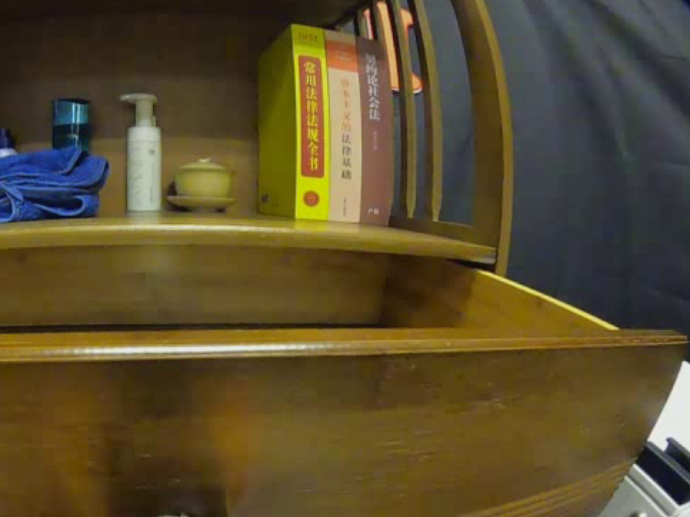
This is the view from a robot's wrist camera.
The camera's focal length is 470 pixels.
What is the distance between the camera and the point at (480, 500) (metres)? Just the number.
0.169

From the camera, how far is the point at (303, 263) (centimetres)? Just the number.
44.9

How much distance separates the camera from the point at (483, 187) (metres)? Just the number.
0.422

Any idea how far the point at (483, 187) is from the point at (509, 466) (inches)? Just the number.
12.1

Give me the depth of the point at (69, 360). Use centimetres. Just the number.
9.7

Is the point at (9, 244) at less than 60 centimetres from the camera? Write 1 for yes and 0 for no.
1

